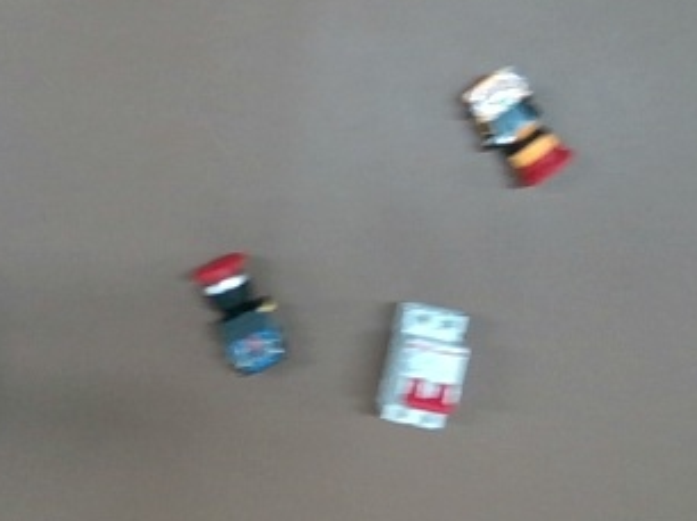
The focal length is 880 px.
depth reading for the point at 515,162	59.2 cm
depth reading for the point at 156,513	62.4 cm
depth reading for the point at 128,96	59.3 cm
